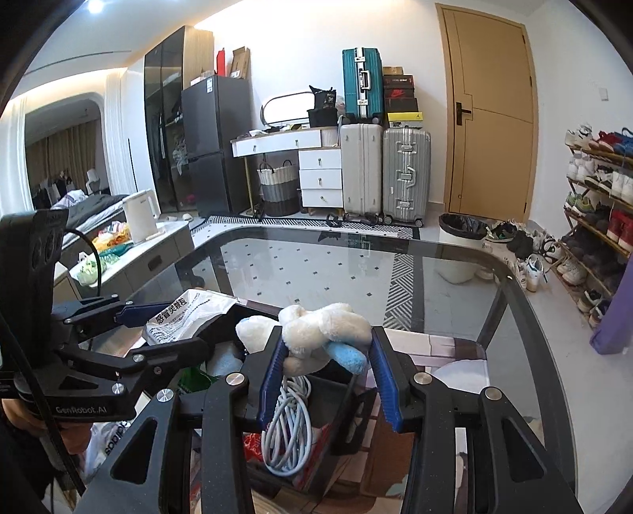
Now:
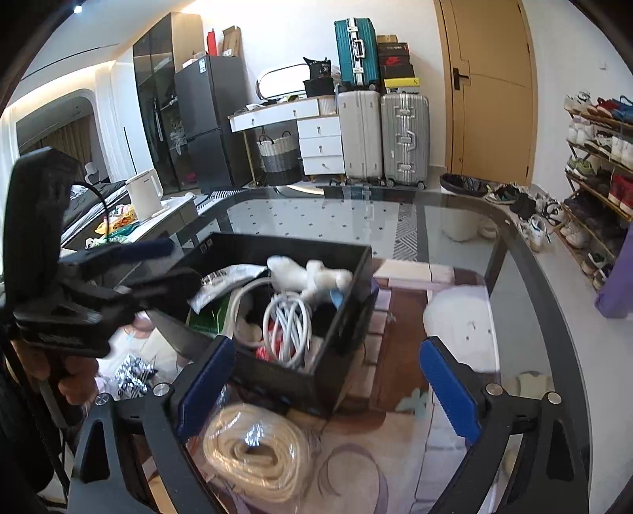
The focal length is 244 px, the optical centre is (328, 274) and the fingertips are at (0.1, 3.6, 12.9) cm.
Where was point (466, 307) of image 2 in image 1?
[465, 383]
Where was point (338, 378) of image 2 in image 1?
[331, 468]
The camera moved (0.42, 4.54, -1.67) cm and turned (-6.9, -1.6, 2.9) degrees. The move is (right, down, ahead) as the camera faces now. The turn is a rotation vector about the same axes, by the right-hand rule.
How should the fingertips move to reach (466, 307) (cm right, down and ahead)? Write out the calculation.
Match in image 1: (465, 383)
Lens distortion: too large to triangulate
Depth ~ 22.1 cm
Right of the camera ~ 14.3 cm
Down from the camera ~ 3.4 cm
Offset = (right, down, depth) - fingertips = (14.3, 3.4, 22.1) - (0.1, 3.6, 12.9) = (14.2, -0.2, 9.2) cm
Would closing now pinch that exact spot? no
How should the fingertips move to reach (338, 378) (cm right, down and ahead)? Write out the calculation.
Match in image 1: (331, 468)
Lens distortion: too large to triangulate
Depth ~ 15.5 cm
Right of the camera ~ 0.7 cm
Down from the camera ~ 7.1 cm
Offset = (right, down, depth) - fingertips = (0.7, 7.1, 15.5) - (0.1, 3.6, 12.9) = (0.6, 3.5, 2.6) cm
Would closing now pinch that exact spot? no
